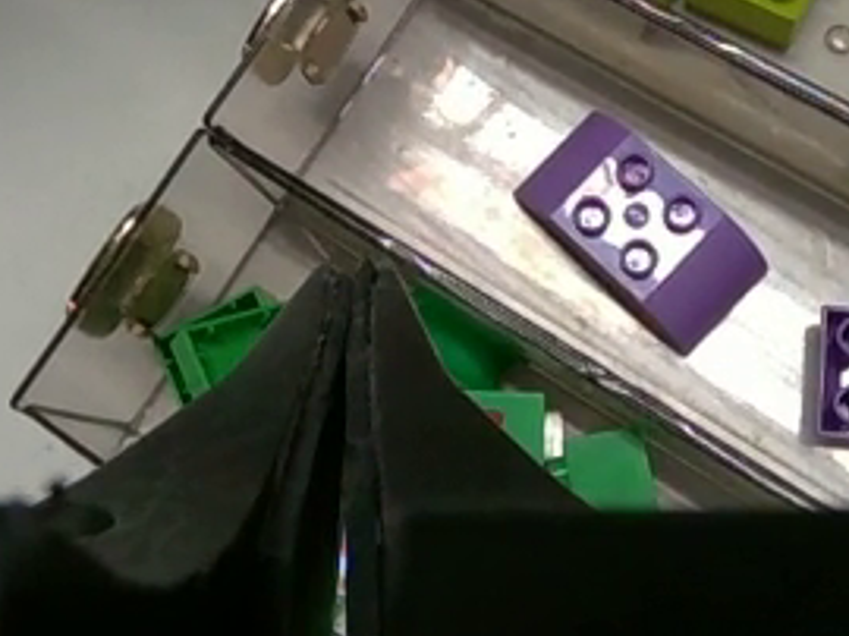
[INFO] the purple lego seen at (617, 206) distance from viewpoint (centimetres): 31.8
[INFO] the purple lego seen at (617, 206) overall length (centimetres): 6.1
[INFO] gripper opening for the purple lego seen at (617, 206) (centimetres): 3.4
